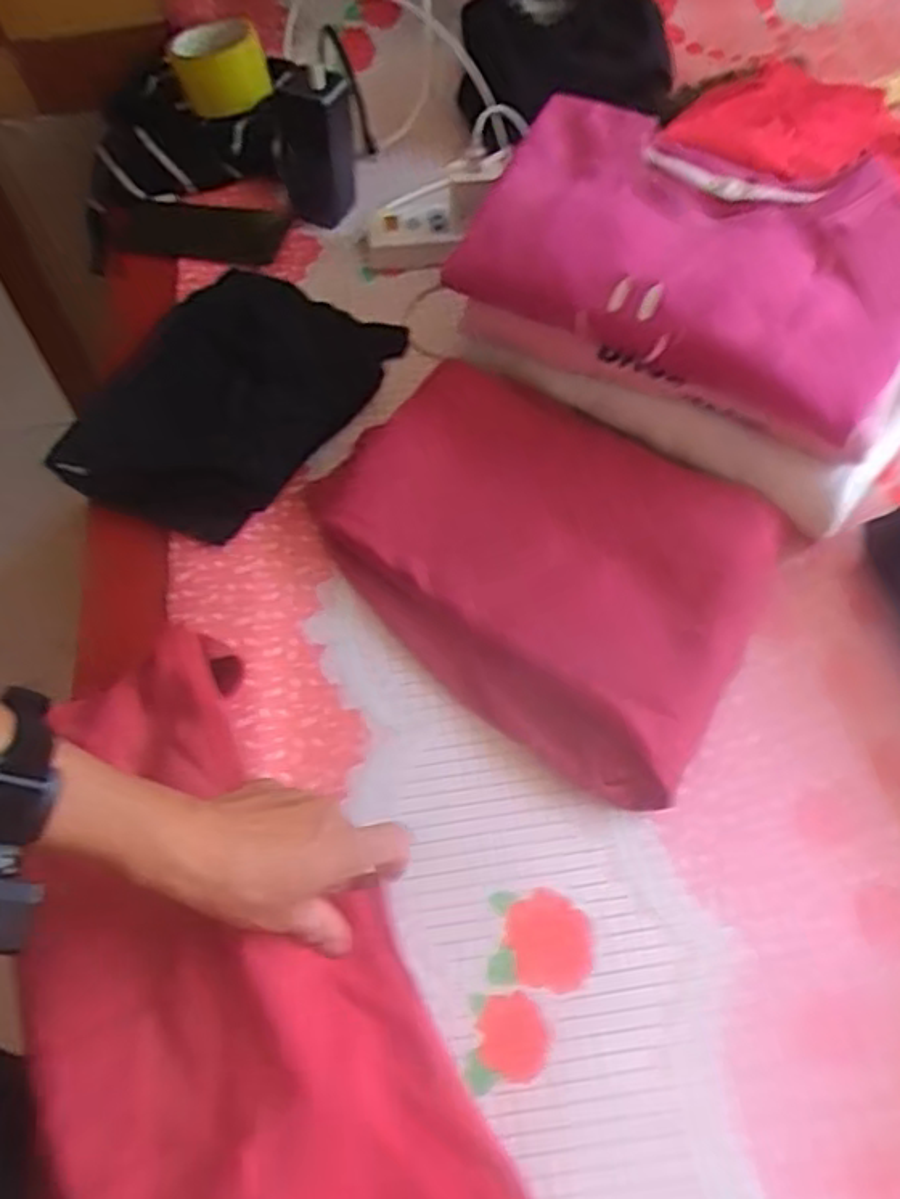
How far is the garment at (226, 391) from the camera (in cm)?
75.9
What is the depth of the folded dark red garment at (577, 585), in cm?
67.0
